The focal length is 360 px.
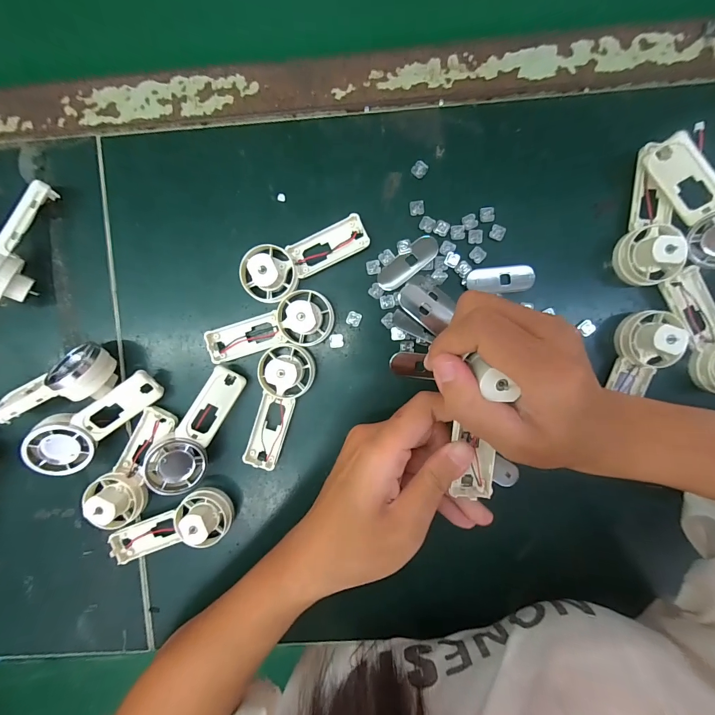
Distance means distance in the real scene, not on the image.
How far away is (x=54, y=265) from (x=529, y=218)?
355mm

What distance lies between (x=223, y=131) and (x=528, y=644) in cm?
39.7

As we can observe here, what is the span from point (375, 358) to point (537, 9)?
1.36m

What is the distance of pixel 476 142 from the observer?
0.834 ft

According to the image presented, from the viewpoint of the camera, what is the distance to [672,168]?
0.742ft

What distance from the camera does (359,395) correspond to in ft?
0.89

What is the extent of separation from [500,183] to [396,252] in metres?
0.09

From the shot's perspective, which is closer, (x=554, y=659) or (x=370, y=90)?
(x=554, y=659)

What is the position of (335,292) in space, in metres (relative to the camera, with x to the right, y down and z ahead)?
(-0.016, -0.048, 0.264)

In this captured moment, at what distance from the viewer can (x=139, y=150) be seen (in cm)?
26.3

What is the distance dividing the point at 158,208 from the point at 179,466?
0.624 ft

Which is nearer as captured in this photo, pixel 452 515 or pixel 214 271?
pixel 452 515

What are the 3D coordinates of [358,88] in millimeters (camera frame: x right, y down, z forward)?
(1, -192, 253)

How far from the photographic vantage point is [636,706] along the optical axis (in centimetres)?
16.9

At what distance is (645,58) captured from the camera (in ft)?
0.80

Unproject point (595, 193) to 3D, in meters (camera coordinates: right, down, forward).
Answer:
(0.169, -0.117, 0.253)

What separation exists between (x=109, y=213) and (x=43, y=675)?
158.9 cm

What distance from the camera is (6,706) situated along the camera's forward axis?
102.7cm

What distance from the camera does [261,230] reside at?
0.865ft

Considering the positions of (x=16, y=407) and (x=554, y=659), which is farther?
(x=16, y=407)

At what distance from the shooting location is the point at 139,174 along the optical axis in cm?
26.5
